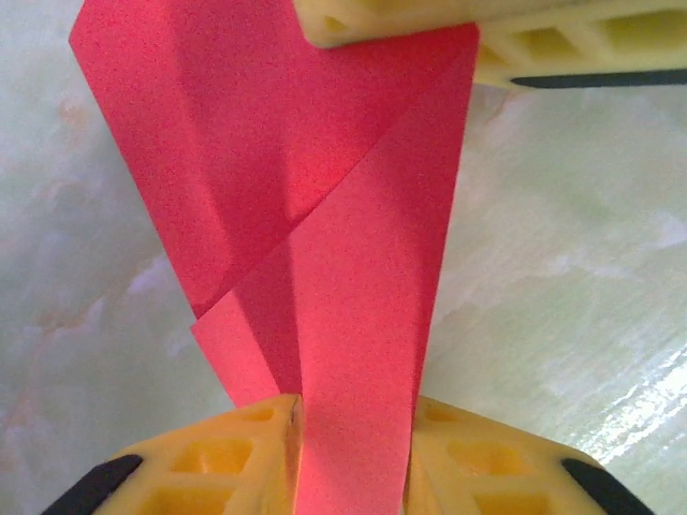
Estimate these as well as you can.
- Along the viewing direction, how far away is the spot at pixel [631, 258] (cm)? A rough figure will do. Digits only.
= 10
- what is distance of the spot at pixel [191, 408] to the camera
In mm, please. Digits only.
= 119
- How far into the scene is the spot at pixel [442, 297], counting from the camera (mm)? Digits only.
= 107
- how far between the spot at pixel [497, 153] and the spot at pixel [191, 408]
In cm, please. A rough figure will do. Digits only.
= 11
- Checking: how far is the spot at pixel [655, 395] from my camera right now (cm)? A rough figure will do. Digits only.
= 10
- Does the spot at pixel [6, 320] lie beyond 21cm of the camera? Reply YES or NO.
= NO
